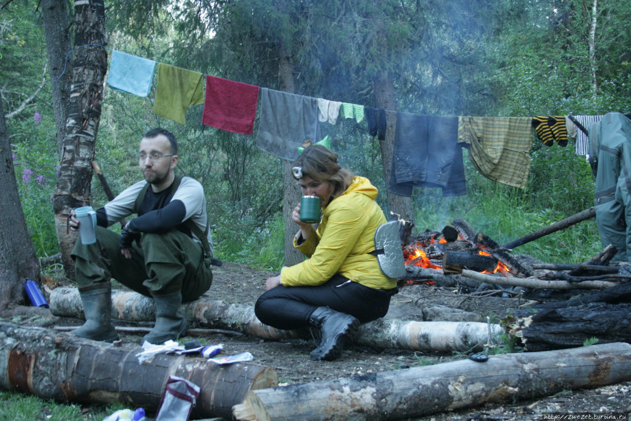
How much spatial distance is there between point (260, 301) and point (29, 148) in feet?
35.9

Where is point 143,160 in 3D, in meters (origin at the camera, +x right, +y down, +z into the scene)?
(-1.23, -0.36, 3.34)

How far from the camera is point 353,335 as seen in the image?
3078 mm

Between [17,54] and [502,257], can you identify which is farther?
[17,54]

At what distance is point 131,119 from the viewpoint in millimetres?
16328

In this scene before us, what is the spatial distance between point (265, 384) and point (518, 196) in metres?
8.73

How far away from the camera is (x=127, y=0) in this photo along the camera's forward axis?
25.5 feet

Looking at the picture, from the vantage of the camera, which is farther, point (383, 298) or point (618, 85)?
point (618, 85)

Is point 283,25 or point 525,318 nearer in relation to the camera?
point 525,318

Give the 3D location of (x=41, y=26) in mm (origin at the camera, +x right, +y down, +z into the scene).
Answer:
(-5311, -3566, 9078)

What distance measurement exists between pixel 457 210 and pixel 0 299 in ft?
26.9

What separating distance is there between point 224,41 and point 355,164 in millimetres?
4339

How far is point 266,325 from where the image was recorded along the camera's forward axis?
3.49 meters

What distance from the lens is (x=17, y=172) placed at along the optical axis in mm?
9141

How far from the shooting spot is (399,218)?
23.7 ft

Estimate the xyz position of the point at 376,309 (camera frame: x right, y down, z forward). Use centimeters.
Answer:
(43, 69, 325)

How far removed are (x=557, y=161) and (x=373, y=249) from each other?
7.57 metres

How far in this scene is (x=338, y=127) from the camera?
9.77m

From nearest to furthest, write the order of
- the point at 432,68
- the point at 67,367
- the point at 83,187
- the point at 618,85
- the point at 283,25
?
the point at 67,367
the point at 83,187
the point at 283,25
the point at 432,68
the point at 618,85

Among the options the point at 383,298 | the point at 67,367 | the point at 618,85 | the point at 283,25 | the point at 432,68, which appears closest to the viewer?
the point at 67,367

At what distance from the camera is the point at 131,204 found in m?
3.55

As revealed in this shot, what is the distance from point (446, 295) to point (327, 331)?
228 cm

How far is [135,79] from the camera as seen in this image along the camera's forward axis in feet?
19.0
